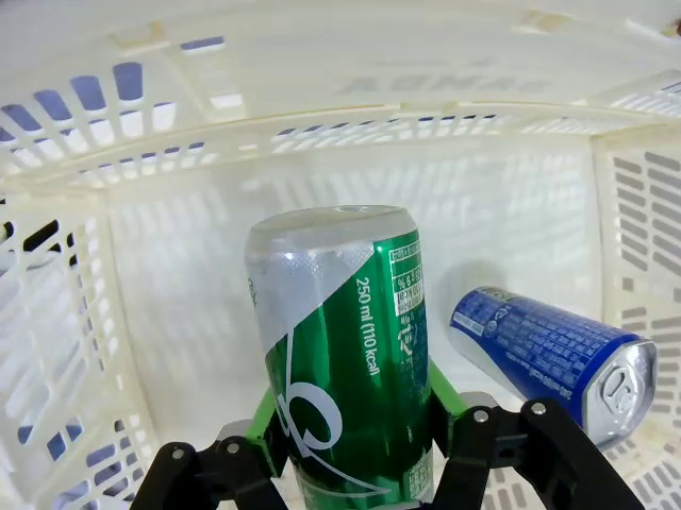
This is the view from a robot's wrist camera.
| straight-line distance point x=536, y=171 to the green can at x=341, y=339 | 23.1 cm. |
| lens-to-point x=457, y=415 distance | 10.6 cm. |
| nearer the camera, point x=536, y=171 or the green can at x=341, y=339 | The green can at x=341, y=339. |
